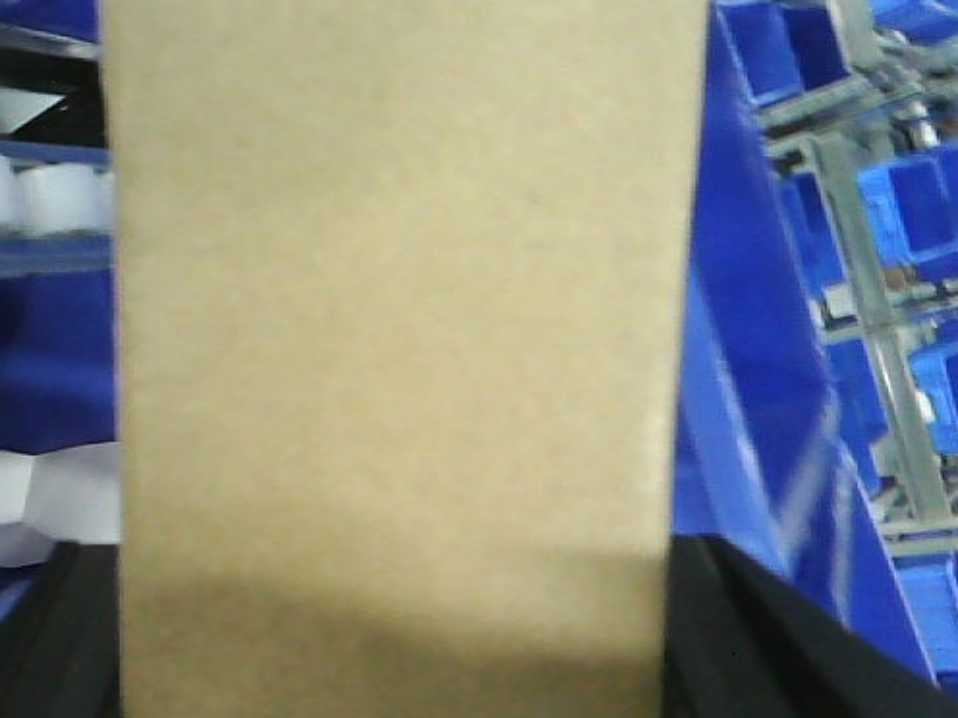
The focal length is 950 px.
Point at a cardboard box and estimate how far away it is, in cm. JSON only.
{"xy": [396, 259], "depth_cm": 7.6}
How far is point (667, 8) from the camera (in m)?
0.09
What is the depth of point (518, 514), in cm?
8.3
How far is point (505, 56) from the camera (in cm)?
7.5
